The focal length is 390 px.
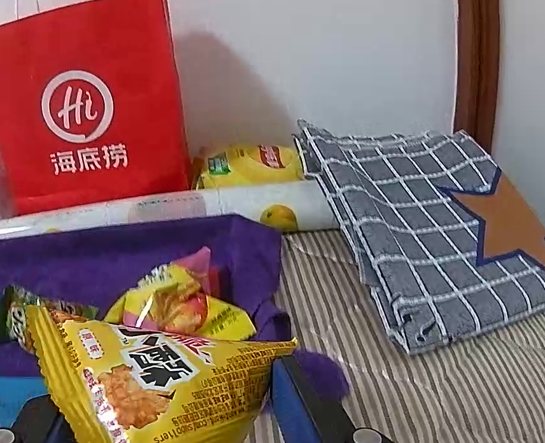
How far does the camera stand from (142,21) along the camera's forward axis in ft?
1.12

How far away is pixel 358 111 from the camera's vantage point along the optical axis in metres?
0.58

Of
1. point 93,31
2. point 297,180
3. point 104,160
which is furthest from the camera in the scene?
point 297,180

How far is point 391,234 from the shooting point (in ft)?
1.15

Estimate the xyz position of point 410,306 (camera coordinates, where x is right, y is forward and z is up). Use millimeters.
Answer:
(112, 294, -63)

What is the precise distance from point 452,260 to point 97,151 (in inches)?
15.38

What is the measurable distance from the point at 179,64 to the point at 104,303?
13.59 inches

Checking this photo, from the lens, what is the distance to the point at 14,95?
353mm

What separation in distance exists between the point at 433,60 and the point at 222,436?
0.64 meters

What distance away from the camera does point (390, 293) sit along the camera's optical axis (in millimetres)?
306

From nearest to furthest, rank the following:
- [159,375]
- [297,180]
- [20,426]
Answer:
1. [20,426]
2. [159,375]
3. [297,180]

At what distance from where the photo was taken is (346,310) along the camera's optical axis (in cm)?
33.7

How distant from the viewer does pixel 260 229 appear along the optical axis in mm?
388

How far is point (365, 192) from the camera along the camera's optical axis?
0.38 metres

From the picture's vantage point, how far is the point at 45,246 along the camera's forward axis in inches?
14.45

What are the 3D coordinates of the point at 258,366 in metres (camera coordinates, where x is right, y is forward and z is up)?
(-0.003, 0.114, -0.044)

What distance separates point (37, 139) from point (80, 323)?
1.245 feet

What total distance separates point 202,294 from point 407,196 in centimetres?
27.4

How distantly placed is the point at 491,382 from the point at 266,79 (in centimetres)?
46.1

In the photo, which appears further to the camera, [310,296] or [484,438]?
[310,296]

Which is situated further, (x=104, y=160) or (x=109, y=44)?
(x=104, y=160)

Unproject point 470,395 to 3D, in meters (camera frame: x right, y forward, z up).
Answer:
(0.159, 0.253, -0.124)

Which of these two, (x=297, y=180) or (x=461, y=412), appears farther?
(x=297, y=180)
